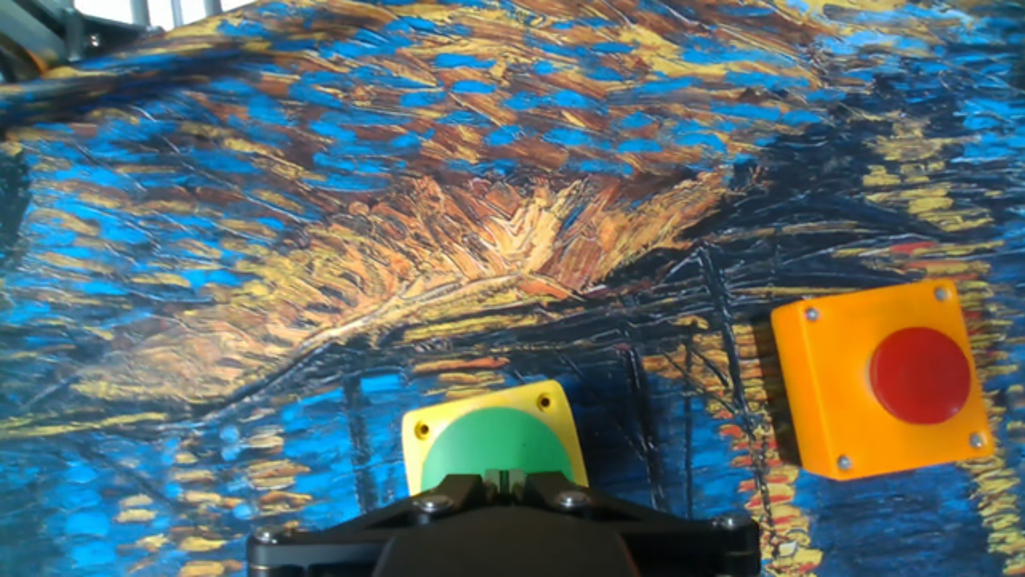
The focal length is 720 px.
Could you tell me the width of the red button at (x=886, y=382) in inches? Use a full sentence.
From the image, the width of the red button at (x=886, y=382) is estimated at 1.6 in.

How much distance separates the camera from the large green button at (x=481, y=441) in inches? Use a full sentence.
The range from the camera to the large green button at (x=481, y=441) is 11.1 in.

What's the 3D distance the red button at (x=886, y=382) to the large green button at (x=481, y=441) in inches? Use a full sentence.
A straight line from the red button at (x=886, y=382) to the large green button at (x=481, y=441) would be 6.4 in long.

